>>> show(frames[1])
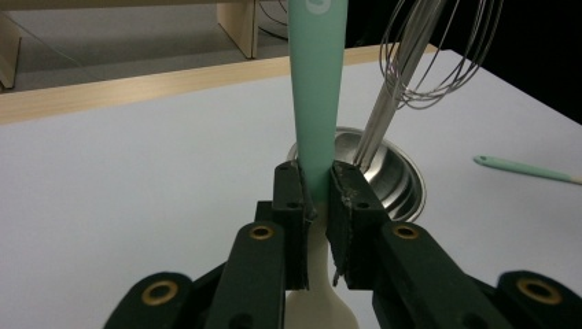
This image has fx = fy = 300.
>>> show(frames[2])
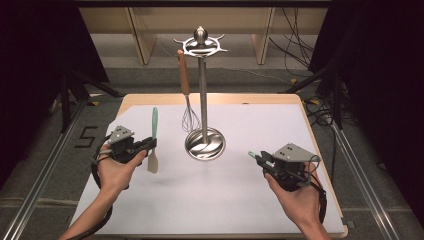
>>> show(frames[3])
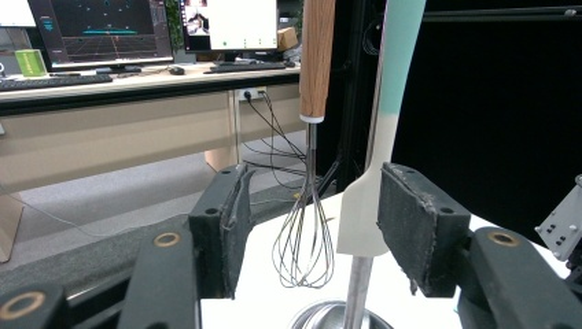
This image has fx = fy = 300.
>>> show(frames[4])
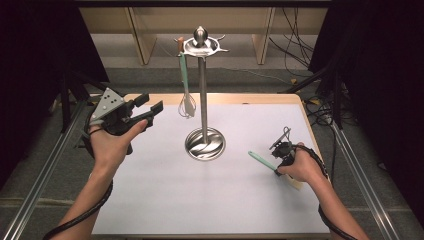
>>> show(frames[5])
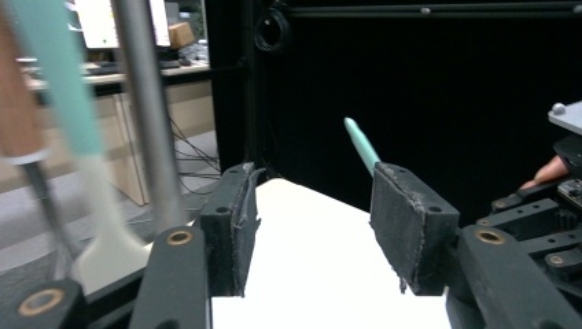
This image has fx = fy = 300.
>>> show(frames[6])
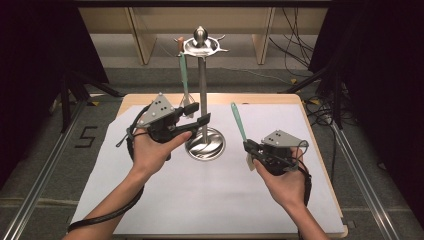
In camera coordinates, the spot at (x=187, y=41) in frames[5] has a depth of 200.1cm.
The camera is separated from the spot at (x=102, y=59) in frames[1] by 165.4cm.
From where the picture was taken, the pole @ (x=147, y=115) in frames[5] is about 14.4cm away.
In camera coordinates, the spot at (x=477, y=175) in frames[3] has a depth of 119.2cm.
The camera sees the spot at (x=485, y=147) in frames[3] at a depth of 114.5cm.
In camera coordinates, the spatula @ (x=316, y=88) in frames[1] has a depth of 8.0cm.
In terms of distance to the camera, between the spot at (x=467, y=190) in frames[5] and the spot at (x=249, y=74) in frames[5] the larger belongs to the spot at (x=249, y=74) in frames[5].
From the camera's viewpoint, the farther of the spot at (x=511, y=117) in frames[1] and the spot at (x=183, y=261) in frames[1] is the spot at (x=511, y=117) in frames[1].
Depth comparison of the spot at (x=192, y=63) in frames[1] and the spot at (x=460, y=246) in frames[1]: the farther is the spot at (x=192, y=63) in frames[1].
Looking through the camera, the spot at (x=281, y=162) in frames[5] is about 163.8cm away.
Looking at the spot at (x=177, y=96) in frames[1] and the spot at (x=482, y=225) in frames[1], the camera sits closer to the spot at (x=482, y=225) in frames[1].
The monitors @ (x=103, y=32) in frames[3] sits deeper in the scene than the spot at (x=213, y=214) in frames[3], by 151.2cm.
